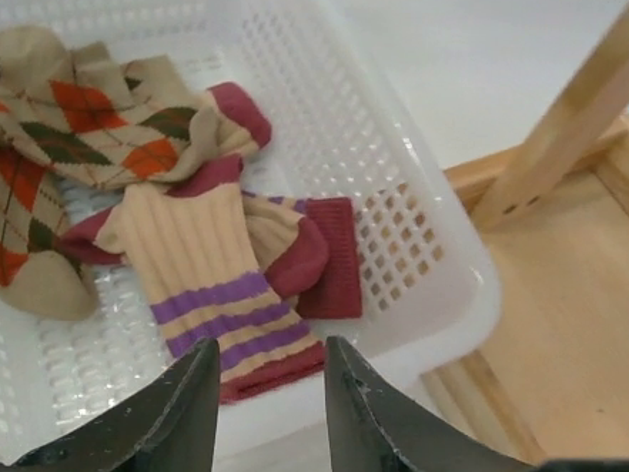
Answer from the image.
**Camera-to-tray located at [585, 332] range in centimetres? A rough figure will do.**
37

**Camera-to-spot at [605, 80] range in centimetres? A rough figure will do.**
29

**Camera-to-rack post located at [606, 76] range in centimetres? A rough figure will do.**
28

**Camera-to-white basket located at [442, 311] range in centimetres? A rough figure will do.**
29

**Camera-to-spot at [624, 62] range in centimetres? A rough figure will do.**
27

